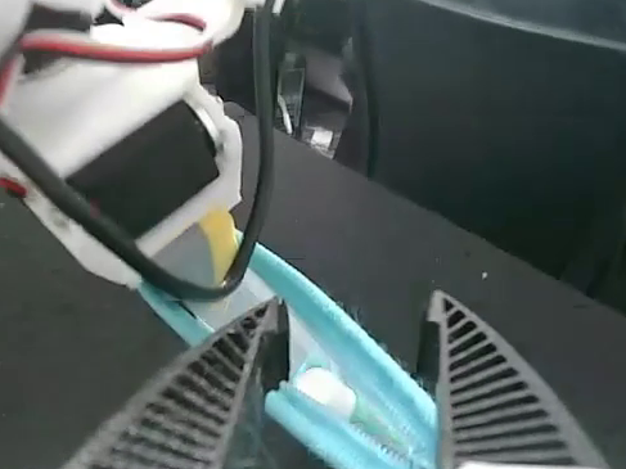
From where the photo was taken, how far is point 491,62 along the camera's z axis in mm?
587

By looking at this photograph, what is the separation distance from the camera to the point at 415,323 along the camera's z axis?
40.1 cm

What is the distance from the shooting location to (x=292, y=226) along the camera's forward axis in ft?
1.592

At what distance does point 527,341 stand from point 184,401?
346 millimetres

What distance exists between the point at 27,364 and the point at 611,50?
525mm

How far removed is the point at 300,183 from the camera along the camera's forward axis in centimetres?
54.7

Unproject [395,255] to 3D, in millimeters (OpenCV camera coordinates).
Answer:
(67, 17, 465)

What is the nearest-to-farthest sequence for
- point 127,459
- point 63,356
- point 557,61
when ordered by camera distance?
point 127,459 → point 63,356 → point 557,61

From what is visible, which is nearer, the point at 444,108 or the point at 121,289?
the point at 121,289

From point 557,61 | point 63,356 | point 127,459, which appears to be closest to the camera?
point 127,459

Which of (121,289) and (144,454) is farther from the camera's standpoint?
(121,289)

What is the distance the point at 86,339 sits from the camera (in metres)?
0.363

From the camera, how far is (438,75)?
0.635m

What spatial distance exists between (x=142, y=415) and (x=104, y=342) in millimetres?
290

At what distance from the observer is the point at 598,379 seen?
0.369 meters

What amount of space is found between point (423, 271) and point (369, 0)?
34.7 centimetres

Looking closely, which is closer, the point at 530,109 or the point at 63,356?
the point at 63,356

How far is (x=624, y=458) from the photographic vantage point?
0.319 metres

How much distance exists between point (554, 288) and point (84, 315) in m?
0.340

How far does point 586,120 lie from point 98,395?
50.1 cm

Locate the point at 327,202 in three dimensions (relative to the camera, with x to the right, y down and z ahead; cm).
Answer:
(1.3, -2.9, 52.2)

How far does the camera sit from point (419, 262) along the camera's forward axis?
1.508 feet

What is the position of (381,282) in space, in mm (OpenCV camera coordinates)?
(51, 36, 435)
